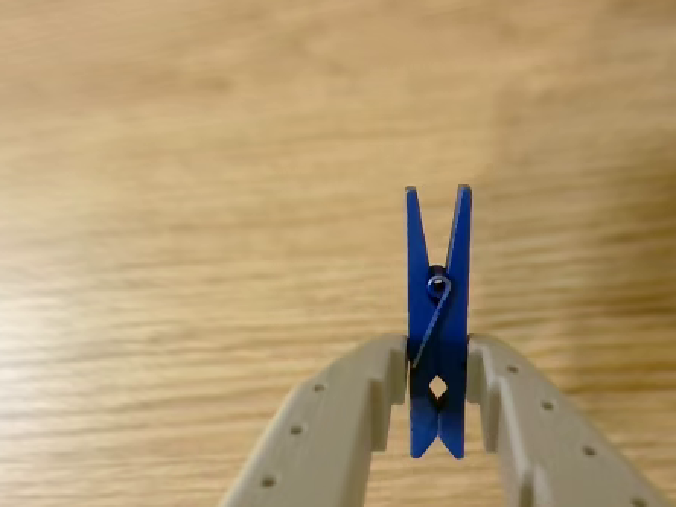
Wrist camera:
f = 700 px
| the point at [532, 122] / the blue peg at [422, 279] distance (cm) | 5.7 |
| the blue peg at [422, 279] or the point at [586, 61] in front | blue peg at [422, 279] |
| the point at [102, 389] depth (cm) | 20.1 |
